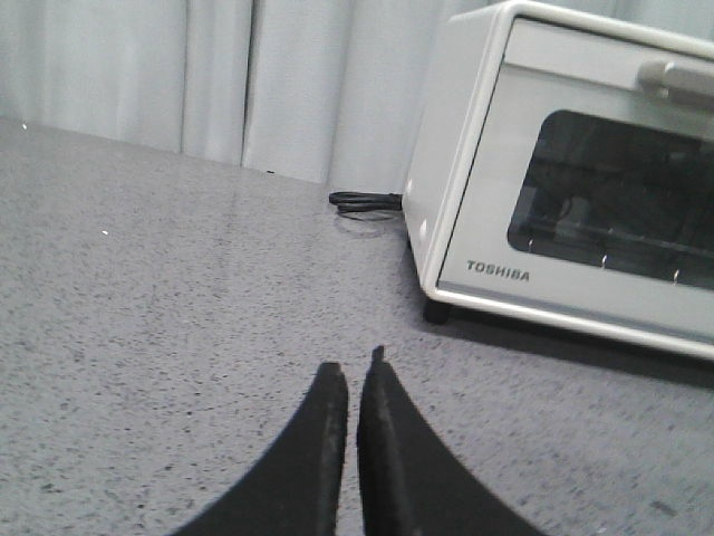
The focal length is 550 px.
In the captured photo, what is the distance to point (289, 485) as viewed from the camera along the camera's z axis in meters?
0.069

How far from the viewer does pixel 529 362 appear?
35.5 centimetres

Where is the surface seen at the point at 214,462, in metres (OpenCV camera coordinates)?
(-0.057, 0.086, 0.220)

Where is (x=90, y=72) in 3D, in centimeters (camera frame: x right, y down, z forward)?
(-29.9, -19.4, 62.2)

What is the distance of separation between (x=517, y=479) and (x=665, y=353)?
0.195 m

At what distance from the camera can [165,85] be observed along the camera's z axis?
623mm

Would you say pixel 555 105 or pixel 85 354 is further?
pixel 555 105

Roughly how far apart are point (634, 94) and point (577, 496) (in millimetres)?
209

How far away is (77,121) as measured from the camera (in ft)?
2.108

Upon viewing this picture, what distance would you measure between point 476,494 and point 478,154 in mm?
266

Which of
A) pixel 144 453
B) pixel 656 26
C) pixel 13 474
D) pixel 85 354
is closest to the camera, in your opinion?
pixel 13 474

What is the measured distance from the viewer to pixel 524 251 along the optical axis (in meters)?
0.336

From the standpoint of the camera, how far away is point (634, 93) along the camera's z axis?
0.993 ft

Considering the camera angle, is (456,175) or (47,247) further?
(47,247)

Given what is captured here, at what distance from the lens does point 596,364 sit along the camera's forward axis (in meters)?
0.371

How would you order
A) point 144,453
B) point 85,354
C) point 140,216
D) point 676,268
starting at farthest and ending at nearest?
point 140,216, point 676,268, point 85,354, point 144,453

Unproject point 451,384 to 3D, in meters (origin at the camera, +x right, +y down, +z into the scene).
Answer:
(0.052, 0.078, 0.309)

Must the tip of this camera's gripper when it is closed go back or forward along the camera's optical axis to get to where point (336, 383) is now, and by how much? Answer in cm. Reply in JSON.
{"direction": "back", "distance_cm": 1.8}

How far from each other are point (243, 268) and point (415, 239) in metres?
0.127

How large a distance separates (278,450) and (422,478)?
0.067 feet

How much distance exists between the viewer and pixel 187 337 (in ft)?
0.977

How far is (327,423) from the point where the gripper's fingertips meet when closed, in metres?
0.032

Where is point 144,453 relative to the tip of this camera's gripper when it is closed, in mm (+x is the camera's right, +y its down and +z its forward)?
(-83, 48, 100)

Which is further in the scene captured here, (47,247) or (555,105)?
(47,247)

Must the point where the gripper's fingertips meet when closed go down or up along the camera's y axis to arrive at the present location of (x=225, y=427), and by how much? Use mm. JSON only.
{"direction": "down", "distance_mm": 46}

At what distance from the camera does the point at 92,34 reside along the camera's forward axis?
0.608 metres

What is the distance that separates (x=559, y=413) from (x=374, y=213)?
1.067 feet
